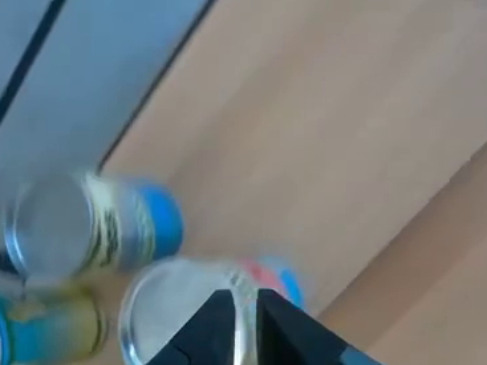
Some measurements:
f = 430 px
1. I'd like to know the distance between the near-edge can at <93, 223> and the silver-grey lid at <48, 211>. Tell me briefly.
Around 3.4 centimeters.
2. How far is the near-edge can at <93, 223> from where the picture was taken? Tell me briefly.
I'd estimate 22.8 centimeters.
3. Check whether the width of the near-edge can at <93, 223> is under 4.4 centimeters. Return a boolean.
false
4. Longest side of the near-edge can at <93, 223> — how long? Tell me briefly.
That's around 11.4 centimeters.
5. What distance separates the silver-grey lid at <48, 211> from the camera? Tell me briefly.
24.3 centimeters, roughly.
